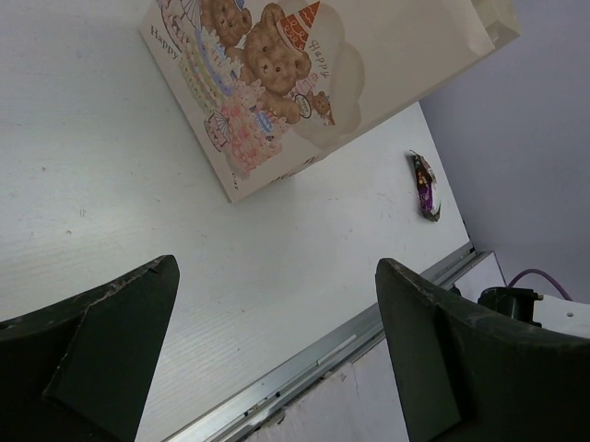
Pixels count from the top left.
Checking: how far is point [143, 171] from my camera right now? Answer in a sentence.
The camera is 13.4 inches from point [143, 171].
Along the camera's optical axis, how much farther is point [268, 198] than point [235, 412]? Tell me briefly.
by 3.3 inches
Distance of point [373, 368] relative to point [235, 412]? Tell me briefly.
Approximately 8.0 inches.
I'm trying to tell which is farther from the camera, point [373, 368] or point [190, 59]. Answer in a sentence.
Point [373, 368] is further.
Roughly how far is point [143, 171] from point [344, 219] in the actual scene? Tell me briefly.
Best guess: 10.7 inches.
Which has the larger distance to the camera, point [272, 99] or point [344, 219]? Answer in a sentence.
It's point [344, 219].
